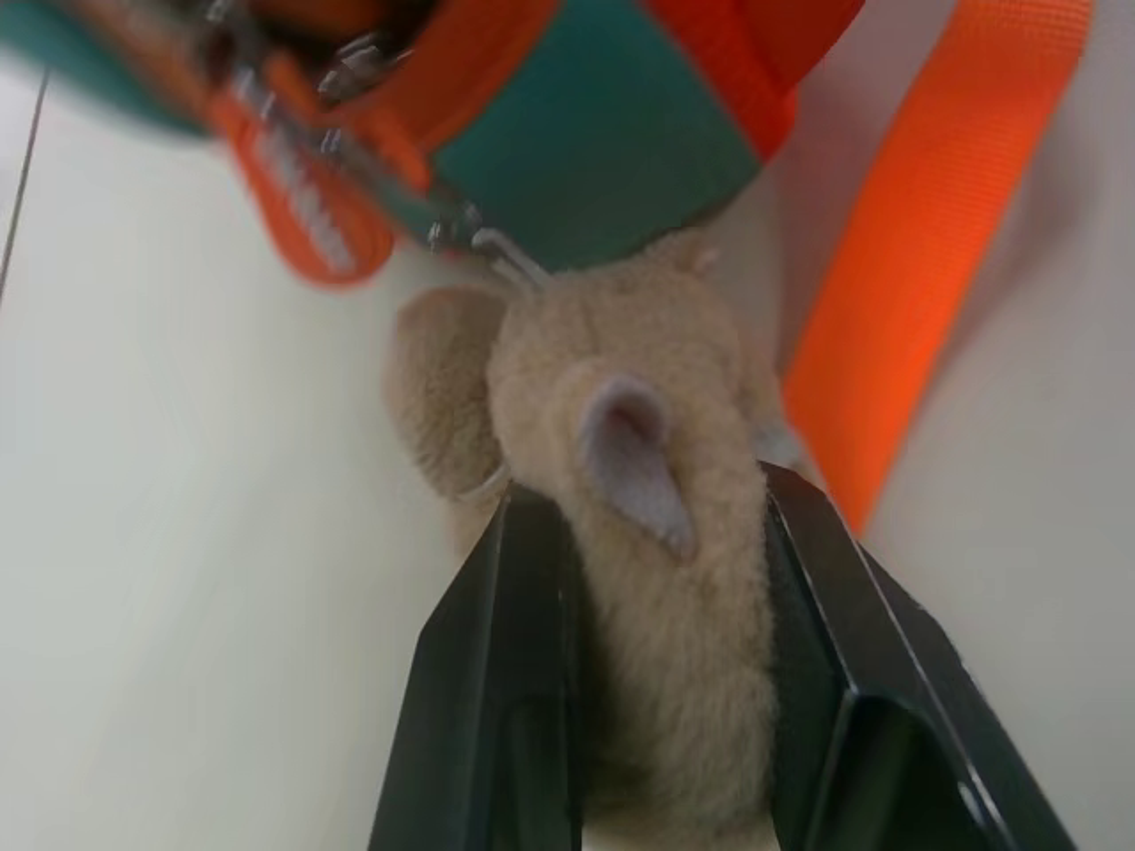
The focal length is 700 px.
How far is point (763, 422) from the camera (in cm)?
8.8
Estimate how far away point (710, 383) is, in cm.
8.0
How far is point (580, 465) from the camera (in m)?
0.070
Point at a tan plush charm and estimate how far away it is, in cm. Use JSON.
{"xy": [621, 444], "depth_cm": 7.1}
